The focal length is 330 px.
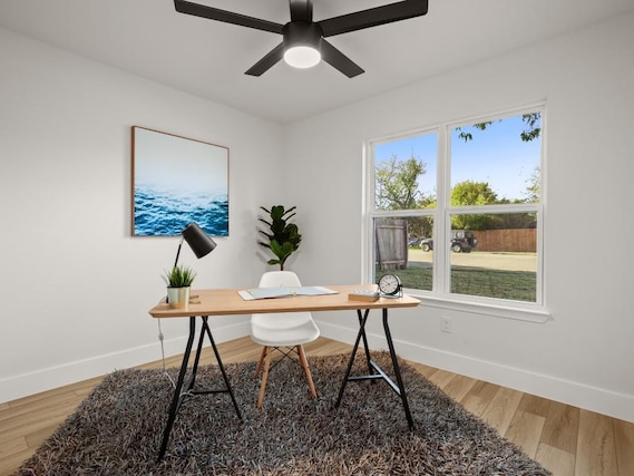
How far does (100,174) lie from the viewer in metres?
2.76

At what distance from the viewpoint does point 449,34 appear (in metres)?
2.41

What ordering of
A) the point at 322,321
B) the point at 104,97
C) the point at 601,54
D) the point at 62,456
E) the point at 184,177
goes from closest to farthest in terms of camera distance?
the point at 62,456 < the point at 601,54 < the point at 104,97 < the point at 184,177 < the point at 322,321

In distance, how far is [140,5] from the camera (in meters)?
2.05

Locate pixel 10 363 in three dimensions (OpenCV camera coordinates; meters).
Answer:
(-2.24, 0.92, 2.33)

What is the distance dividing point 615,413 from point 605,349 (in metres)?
0.41

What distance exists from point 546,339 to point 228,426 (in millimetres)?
2347

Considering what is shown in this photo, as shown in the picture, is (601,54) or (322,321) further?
(322,321)

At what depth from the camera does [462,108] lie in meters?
2.92

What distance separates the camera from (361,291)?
222 cm

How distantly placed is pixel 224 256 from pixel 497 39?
316cm

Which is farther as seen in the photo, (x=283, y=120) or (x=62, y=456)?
(x=283, y=120)

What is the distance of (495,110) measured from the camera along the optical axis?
277cm

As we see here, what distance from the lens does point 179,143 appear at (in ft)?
10.6

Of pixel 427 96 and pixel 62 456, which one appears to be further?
pixel 427 96

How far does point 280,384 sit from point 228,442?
0.71 meters

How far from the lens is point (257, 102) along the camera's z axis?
11.8ft

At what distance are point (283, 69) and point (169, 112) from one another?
1.22 meters

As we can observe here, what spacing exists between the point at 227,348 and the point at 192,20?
115 inches

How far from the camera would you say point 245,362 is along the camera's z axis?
2974mm

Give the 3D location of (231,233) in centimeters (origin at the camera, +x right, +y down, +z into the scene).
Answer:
(-99, -5, 375)

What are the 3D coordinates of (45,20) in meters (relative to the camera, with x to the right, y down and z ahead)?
(-1.86, -1.49, 2.20)

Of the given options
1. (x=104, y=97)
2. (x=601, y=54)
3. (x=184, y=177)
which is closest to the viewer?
(x=601, y=54)
